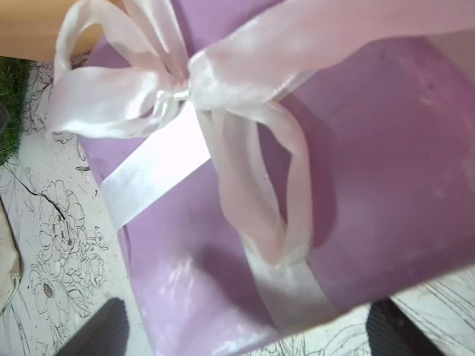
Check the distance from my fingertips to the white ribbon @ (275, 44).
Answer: about 77 mm
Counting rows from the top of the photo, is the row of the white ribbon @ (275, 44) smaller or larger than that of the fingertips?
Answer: smaller
